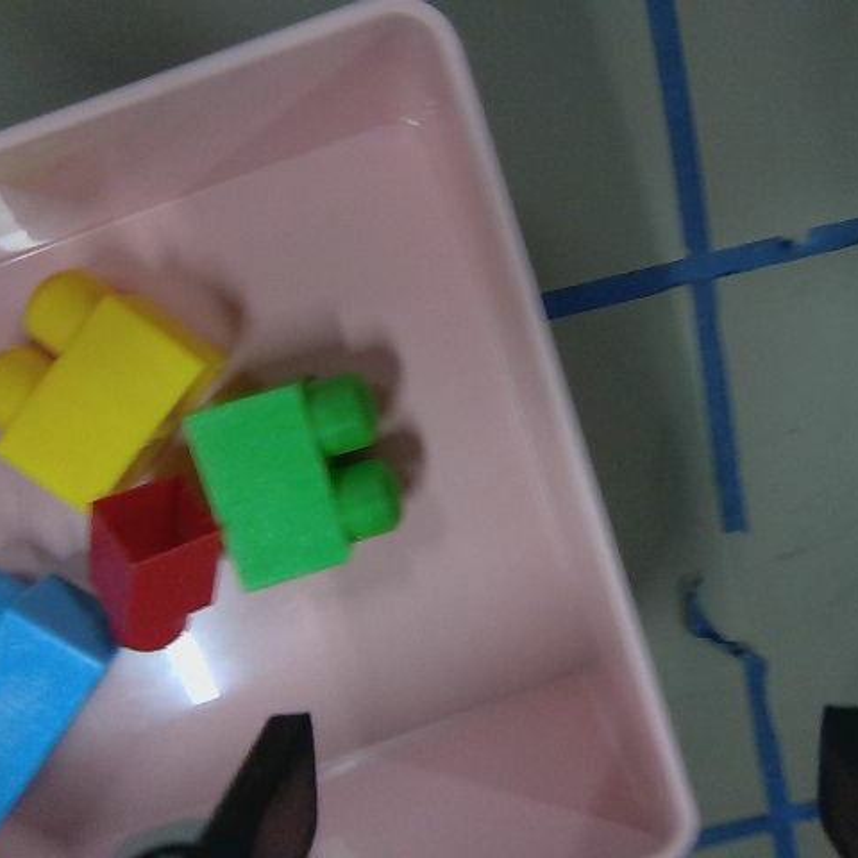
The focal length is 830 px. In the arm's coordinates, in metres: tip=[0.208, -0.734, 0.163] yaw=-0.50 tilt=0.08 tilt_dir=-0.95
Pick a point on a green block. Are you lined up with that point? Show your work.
Green block: pixel (292, 508)
Going straight down, the gripper lands at: (503, 521)
Offset right in the image ~ -0.072 m
Offset up in the image ~ 0.017 m
Image right, in the arm's axes = (cos(yaw), sin(yaw)) = (cos(-0.50), sin(-0.50)) = (0.878, -0.479)
Image up, in the arm's axes = (-sin(yaw), cos(yaw)) = (0.479, 0.878)
Move = offset right * image right + offset up * image up = -0.072 * (0.878, -0.479) + 0.017 * (0.479, 0.878) = (-0.055, 0.049) m
New position = tip + move = (0.208, -0.734) + (-0.055, 0.049) = (0.153, -0.685) m
Length of the move = sqrt((-0.055)**2 + 0.049**2) = 0.074 m
Lined up (within 0.02 m)? 0.074 >= 0.02, so no
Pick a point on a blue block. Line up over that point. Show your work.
Blue block: pixel (15, 669)
Going straight down, the gripper lands at: (503, 521)
Offset right in the image ~ -0.168 m
Offset up in the image ~ -0.036 m
Image right, in the arm's axes = (cos(yaw), sin(yaw)) = (cos(-0.50), sin(-0.50)) = (0.878, -0.479)
Image up, in the arm's axes = (-sin(yaw), cos(yaw)) = (0.479, 0.878)
Move = offset right * image right + offset up * image up = -0.168 * (0.878, -0.479) + (-0.036) * (0.479, 0.878) = (-0.165, 0.049) m
New position = tip + move = (0.208, -0.734) + (-0.165, 0.049) = (0.043, -0.685) m
Length of the move = sqrt((-0.165)**2 + 0.049**2) = 0.172 m
Lined up before the move (within 0.02 m)? 0.172 >= 0.02, so no
